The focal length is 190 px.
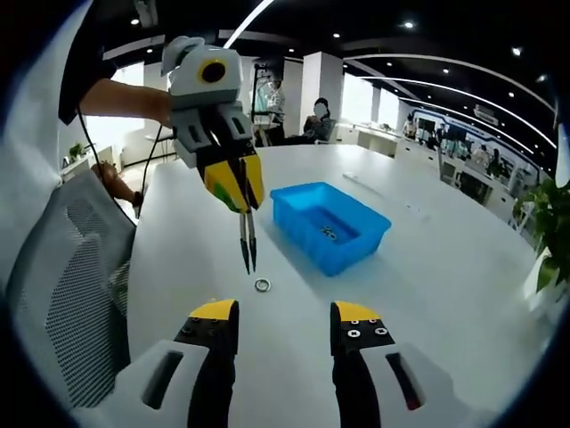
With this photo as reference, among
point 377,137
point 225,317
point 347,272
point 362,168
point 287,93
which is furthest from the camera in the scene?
point 287,93

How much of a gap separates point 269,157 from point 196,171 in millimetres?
283

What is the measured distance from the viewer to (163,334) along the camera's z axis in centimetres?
13.5

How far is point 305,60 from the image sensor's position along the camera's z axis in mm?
3309

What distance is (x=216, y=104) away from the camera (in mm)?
166

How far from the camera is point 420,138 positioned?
373.3 cm

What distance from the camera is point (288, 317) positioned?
176 millimetres

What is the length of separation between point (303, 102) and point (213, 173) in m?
4.62

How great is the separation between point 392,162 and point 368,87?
5097 mm

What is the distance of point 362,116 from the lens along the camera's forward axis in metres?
4.46

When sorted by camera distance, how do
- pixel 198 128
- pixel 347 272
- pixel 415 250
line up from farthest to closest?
pixel 415 250, pixel 347 272, pixel 198 128

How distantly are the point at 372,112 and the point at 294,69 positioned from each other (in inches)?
103.66

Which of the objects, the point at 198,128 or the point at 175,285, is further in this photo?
the point at 175,285

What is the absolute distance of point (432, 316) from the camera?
0.523ft

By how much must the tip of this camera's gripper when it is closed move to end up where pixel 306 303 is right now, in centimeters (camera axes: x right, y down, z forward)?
(1.9, 3.2, 6.6)

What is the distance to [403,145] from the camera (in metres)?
2.13

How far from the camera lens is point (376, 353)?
0.05m

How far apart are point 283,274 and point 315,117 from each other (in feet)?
8.48

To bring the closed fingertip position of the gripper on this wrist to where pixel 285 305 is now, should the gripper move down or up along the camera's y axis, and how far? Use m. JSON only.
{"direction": "down", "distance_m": 0.033}

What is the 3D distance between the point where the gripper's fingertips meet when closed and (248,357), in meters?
0.07

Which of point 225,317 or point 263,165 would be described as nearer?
point 225,317

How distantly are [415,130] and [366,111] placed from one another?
153.3cm

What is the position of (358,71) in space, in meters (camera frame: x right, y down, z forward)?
(2.053, -4.136, 3.824)

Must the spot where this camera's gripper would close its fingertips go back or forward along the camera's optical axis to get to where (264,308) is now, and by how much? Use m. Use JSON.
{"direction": "forward", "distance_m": 0.058}

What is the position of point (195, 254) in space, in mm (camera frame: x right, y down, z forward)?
(-129, 52, 244)

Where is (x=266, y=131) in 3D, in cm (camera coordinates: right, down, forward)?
(-25.2, -114.3, 229.0)

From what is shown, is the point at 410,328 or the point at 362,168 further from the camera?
the point at 362,168
